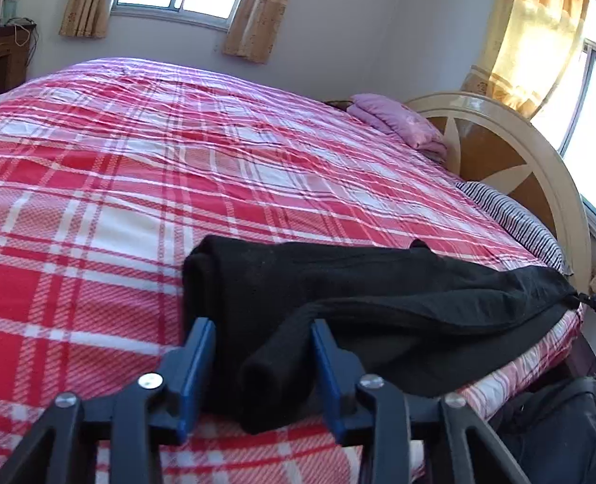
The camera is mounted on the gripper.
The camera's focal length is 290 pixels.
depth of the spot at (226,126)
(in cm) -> Roughly 46.8 centimetres from the viewpoint.
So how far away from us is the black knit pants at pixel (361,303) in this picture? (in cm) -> About 14.5 centimetres from the camera.
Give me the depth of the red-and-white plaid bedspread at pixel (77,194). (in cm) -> 16.2 centimetres, roughly.
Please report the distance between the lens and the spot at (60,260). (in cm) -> That's 12.2 centimetres.
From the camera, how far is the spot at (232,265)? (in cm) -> Depth: 14.8 centimetres.
